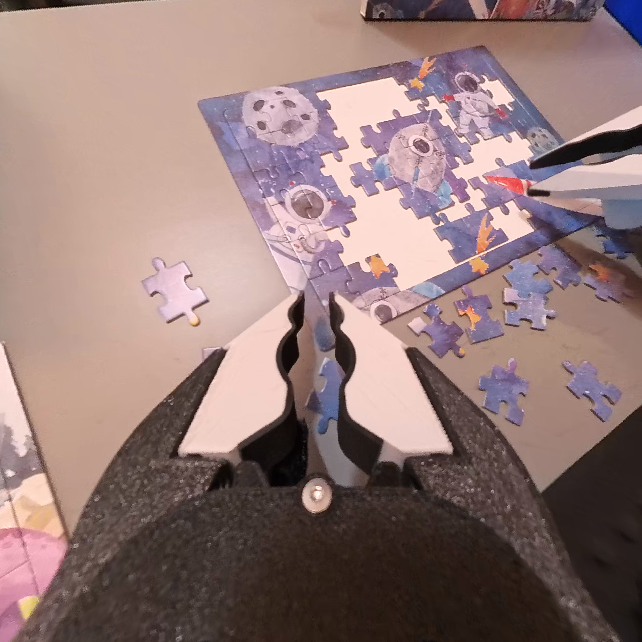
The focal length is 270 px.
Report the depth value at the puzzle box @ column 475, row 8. 284 mm.
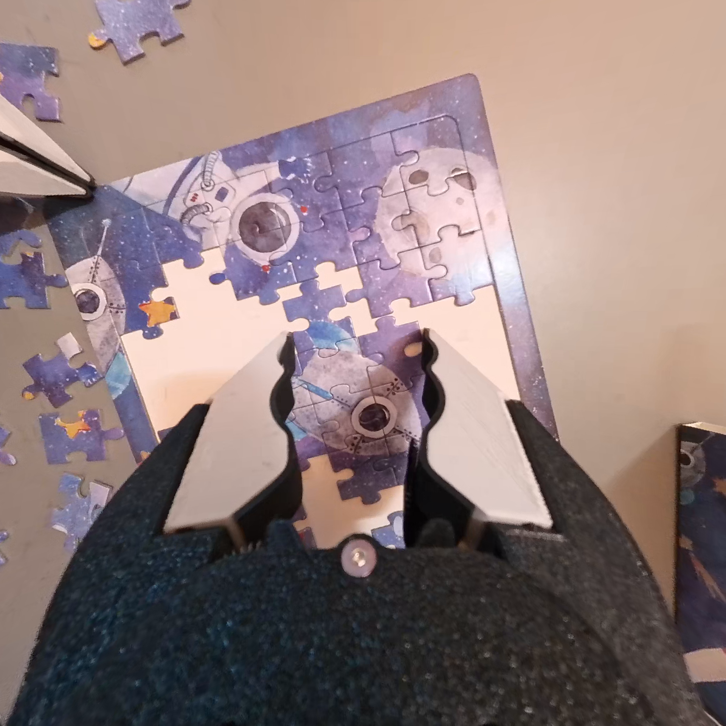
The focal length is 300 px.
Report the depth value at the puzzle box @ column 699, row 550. 154 mm.
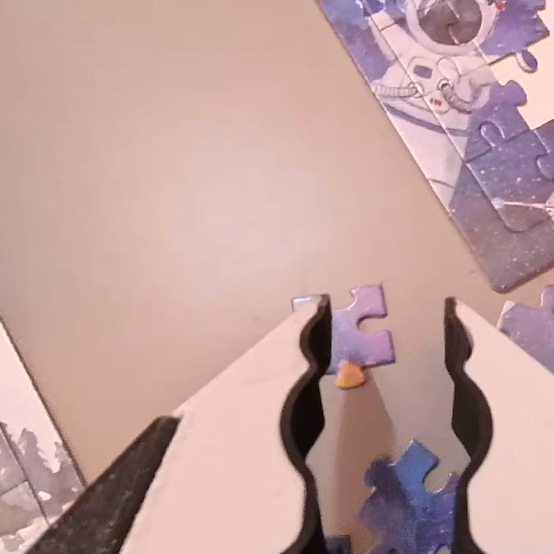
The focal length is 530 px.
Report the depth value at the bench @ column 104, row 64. 233 mm.
